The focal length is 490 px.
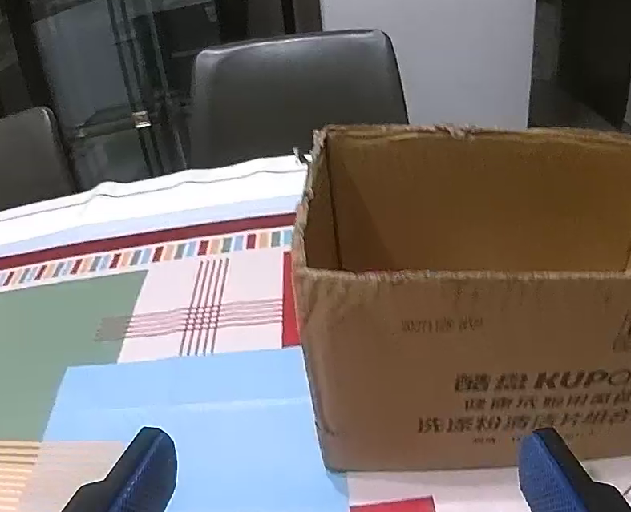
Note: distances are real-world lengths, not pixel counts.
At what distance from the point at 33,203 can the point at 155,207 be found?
0.302m

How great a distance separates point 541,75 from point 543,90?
211 mm

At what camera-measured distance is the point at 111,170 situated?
1.555 m

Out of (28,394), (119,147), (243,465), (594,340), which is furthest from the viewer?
(119,147)

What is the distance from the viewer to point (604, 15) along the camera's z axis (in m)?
2.342

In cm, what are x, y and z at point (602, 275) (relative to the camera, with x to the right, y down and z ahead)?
(10.7, 0.5, 16.3)

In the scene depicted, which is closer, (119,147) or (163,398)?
(163,398)

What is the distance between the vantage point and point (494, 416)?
0.717 ft

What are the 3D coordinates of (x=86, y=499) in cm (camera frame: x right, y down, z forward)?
(-4.4, 4.5, 7.8)

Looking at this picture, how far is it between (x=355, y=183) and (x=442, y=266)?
0.291 feet

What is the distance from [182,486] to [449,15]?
1.274 m

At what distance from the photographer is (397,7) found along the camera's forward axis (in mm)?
1163

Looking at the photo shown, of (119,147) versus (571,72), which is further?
(571,72)

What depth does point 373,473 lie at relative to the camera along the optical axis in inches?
10.36

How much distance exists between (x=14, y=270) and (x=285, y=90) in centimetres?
53.7

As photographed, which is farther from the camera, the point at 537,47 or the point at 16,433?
the point at 537,47

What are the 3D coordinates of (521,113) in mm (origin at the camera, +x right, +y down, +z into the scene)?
(603, -436, 1336)

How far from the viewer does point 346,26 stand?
3.922 ft

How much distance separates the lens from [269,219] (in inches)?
20.17

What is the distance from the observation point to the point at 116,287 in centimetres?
44.6

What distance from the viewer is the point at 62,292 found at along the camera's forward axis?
453 millimetres

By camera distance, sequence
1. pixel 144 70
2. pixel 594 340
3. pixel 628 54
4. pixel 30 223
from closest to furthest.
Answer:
pixel 594 340
pixel 30 223
pixel 144 70
pixel 628 54

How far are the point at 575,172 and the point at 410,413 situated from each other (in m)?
0.190
